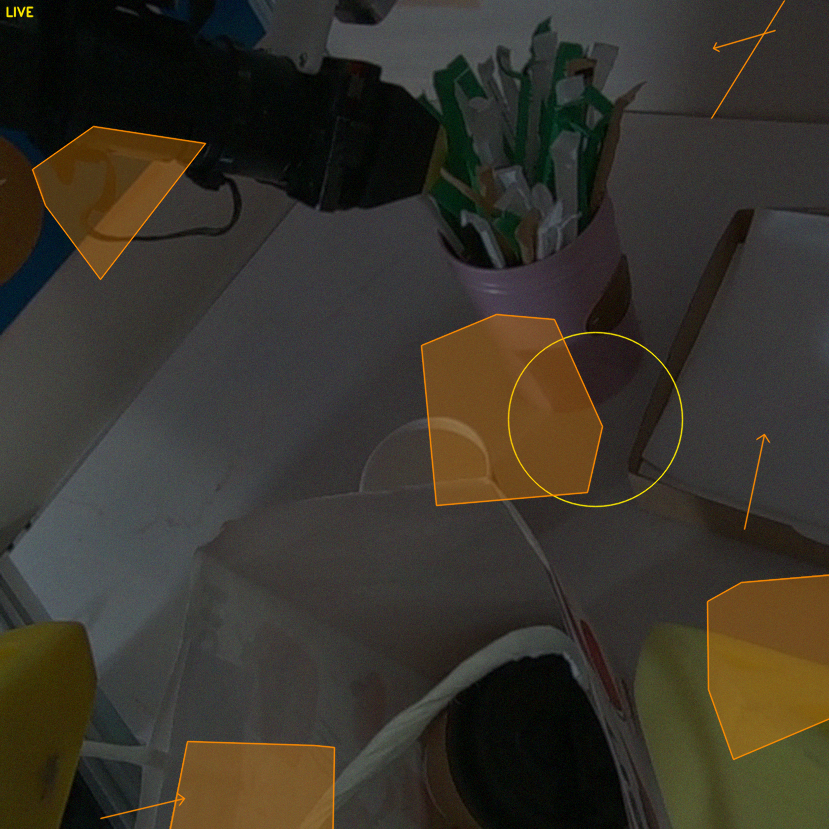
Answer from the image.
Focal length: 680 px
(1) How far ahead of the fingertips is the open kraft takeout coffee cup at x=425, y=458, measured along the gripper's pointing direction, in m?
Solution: ~0.328 metres
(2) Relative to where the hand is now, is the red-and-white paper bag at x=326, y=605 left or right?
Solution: left
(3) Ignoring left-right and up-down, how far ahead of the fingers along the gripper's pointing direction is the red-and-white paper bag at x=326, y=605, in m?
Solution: ~0.155 metres
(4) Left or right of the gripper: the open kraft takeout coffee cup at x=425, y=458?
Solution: right
